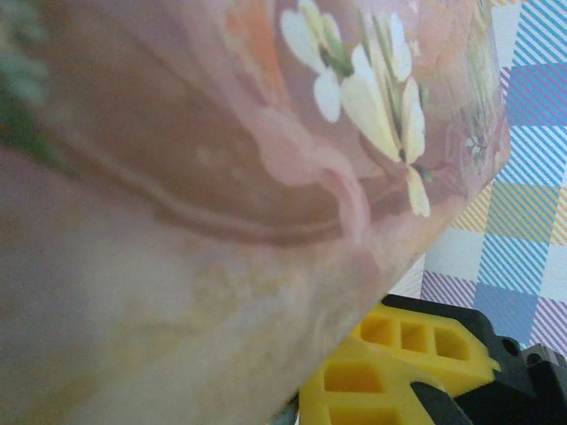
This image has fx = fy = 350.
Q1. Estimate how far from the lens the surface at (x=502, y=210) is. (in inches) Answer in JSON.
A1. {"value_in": 22.0}

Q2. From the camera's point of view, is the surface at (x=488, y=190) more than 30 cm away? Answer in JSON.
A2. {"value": true}

